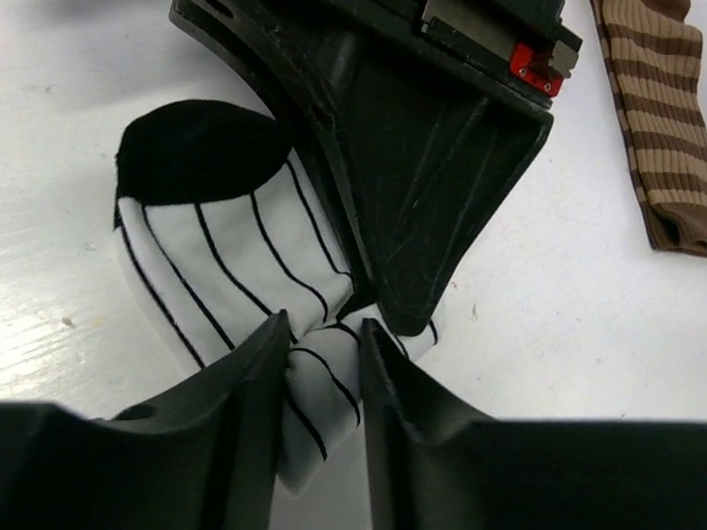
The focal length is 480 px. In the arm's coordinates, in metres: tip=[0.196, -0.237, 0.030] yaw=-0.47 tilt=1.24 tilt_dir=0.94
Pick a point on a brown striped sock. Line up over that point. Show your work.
Brown striped sock: at (651, 48)
Where the gripper would land: (324, 327)
Offset right in the image ~ 0.217 m
Offset up in the image ~ 0.199 m
Image right, in the arm's axes = (cos(yaw), sin(yaw)) = (cos(-0.47), sin(-0.47)) = (0.892, -0.453)
Image up, in the arm's axes = (-sin(yaw), cos(yaw)) = (0.453, 0.892)
Move = offset right * image right + offset up * image up = 0.217 * (0.892, -0.453) + 0.199 * (0.453, 0.892) = (0.284, 0.079) m
New position = tip + move = (0.196, -0.237) + (0.284, 0.079) = (0.480, -0.158) m
Distance to move = sqrt(0.284**2 + 0.079**2) = 0.295 m
Lined up before moving (within 0.02 m)? 0.295 >= 0.02, so no
